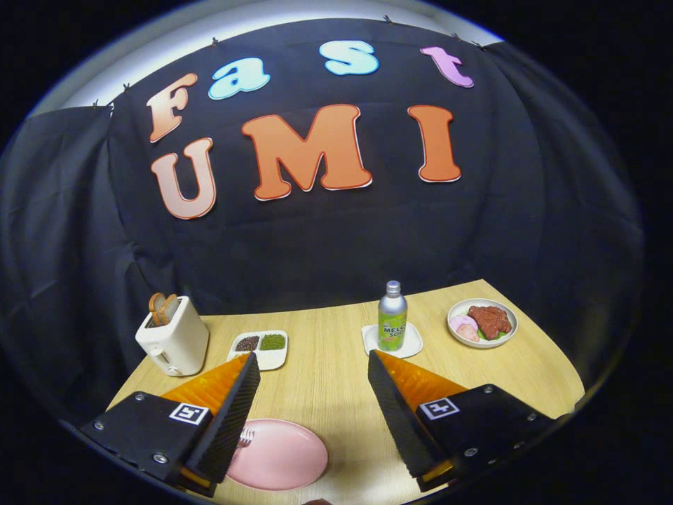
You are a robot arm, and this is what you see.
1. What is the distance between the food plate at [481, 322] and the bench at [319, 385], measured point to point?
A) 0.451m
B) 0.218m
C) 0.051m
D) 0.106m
A
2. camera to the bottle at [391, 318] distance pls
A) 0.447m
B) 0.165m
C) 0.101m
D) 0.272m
A
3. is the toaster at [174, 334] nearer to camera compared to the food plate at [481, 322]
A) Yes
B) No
A
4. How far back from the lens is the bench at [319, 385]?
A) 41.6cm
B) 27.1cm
A
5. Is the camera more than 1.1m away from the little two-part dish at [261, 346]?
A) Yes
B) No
B
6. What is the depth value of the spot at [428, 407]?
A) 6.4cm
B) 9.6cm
A
